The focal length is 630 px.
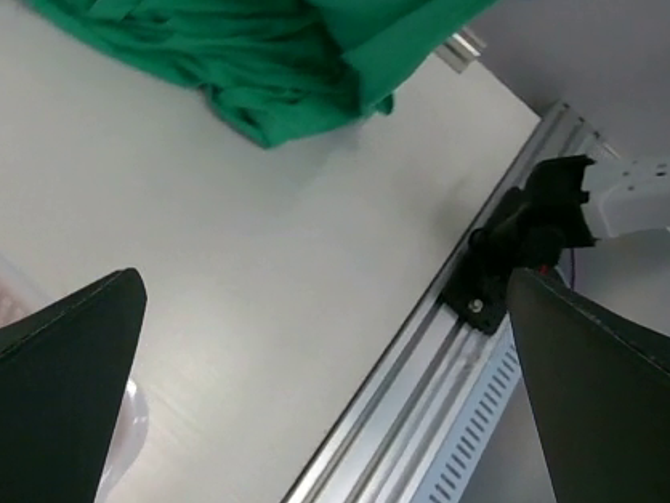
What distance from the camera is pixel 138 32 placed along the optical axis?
604 millimetres

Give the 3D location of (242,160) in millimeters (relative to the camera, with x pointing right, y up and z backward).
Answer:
(-92, 91, -623)

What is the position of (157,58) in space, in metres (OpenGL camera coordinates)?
(-0.177, 0.193, -0.616)

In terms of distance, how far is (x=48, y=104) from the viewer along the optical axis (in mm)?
559

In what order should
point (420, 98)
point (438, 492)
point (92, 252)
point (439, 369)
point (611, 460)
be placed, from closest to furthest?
1. point (611, 460)
2. point (92, 252)
3. point (438, 492)
4. point (439, 369)
5. point (420, 98)

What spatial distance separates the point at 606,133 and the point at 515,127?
0.158 meters

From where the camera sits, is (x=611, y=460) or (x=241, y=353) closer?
(x=611, y=460)

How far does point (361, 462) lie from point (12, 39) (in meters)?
0.498

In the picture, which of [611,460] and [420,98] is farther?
[420,98]

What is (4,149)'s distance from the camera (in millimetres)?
526

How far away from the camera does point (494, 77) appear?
2.770 ft

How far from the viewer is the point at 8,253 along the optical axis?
1.629 feet

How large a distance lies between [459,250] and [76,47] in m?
0.447

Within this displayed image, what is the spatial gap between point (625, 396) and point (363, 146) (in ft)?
2.037

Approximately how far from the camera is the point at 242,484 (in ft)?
1.660

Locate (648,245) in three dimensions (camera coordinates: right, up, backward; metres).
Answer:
(0.414, 0.008, -0.831)

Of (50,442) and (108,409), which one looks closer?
(50,442)

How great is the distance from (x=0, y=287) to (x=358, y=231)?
1.144 feet

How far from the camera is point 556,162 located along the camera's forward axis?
0.618 metres

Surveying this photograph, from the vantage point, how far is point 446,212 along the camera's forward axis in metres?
0.711

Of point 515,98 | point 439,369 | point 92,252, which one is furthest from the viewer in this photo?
point 515,98

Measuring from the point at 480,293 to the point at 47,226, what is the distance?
0.425 m

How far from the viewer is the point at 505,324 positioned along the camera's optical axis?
678 millimetres
